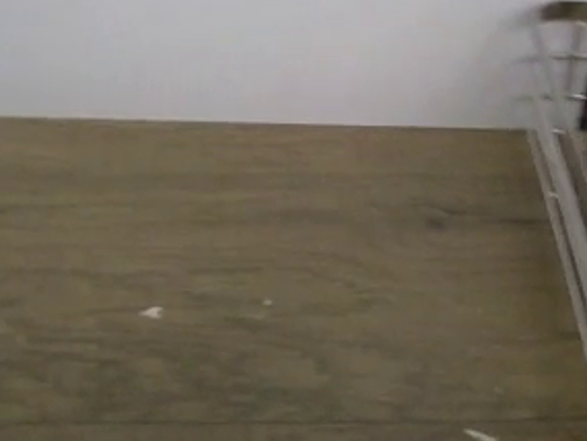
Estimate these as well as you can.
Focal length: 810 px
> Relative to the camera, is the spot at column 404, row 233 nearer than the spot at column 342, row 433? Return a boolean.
false
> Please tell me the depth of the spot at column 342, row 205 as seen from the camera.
50.9 cm
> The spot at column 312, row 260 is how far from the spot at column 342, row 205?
5.0 cm
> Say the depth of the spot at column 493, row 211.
50.9 cm
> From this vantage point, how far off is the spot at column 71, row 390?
41.4 cm
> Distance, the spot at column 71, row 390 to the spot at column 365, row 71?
27.0 cm
